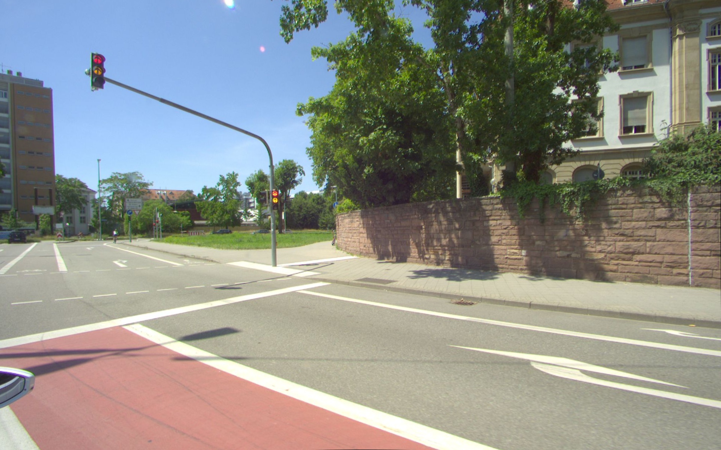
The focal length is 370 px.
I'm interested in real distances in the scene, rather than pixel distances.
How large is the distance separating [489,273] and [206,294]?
26.7ft

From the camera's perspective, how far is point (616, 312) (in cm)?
671

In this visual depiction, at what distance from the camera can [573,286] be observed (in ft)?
30.0

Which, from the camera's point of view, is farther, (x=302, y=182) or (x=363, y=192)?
(x=302, y=182)

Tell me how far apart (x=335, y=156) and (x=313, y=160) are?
32.7ft

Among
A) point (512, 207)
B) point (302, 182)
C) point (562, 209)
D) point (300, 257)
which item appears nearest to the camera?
point (562, 209)

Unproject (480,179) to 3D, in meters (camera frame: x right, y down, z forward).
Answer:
(4.22, -1.80, 13.07)

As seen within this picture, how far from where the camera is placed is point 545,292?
8540 mm

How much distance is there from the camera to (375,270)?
13071 mm

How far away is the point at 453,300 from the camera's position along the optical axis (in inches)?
338

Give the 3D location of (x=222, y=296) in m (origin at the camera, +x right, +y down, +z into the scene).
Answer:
(-3.34, 1.49, 8.88)

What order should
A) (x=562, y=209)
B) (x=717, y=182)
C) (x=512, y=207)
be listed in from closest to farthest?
(x=717, y=182) → (x=562, y=209) → (x=512, y=207)

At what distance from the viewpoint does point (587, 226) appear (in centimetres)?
985

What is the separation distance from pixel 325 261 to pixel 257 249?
938 centimetres

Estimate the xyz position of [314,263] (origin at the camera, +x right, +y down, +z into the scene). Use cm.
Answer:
(-207, 136, 1623)

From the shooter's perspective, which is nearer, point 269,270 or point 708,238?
point 708,238

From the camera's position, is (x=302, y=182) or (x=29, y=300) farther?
(x=302, y=182)

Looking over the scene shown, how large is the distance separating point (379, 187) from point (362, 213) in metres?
3.39

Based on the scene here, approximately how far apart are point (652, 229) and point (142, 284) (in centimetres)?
1368

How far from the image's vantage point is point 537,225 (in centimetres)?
1079

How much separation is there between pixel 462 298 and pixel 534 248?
381 centimetres

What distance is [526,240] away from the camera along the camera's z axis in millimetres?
11016

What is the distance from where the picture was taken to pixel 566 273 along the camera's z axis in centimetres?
1023
